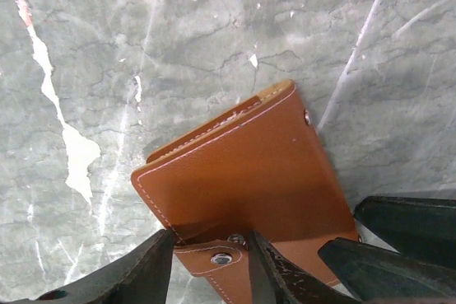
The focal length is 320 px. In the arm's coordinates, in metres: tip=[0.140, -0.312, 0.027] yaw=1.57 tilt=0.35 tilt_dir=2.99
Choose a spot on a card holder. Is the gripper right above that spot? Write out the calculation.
Card holder: at (239, 172)
Spot straight below the gripper: (224, 239)
Offset right in the picture ≈ 0.006 m
Offset up in the picture ≈ 0.034 m
Picture right, in the arm's axes = (cos(yaw), sin(yaw)) = (cos(1.57), sin(1.57)) = (0.001, 1.000)
Picture up, in the arm's axes = (-sin(yaw), cos(yaw)) = (-1.000, 0.001)
Move = offset right × picture right + offset up × picture up = 0.006 × (0.001, 1.000) + 0.034 × (-1.000, 0.001) = (-0.034, 0.006) m
Goal = tip + move = (0.140, -0.312) + (-0.034, 0.006) = (0.106, -0.306) m
Length of the move = √((-0.034)² + 0.006²) = 0.035 m
Lined up (within 0.02 m)? 0.035 ≥ 0.02, so no
